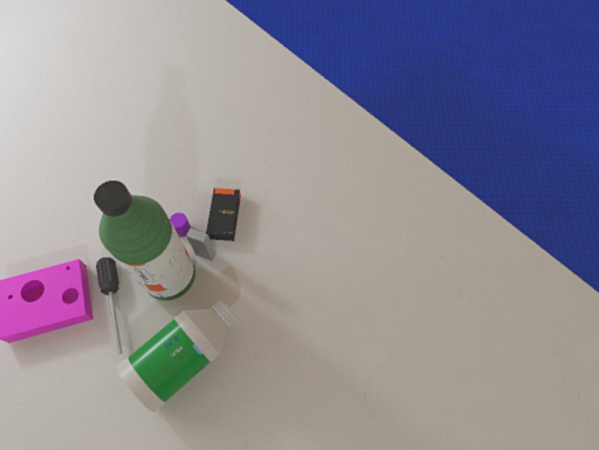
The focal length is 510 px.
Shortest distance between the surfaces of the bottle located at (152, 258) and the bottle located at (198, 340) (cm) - 3 cm
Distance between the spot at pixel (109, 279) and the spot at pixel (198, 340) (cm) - 15 cm
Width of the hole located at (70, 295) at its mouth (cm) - 2 cm
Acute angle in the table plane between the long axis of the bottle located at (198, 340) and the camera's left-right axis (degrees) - 43 deg
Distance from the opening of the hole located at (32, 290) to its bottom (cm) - 2 cm
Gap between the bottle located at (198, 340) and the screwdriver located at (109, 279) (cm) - 2 cm
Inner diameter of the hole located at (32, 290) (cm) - 3 cm
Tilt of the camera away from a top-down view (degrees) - 25 deg
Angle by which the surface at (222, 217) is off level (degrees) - 0 deg
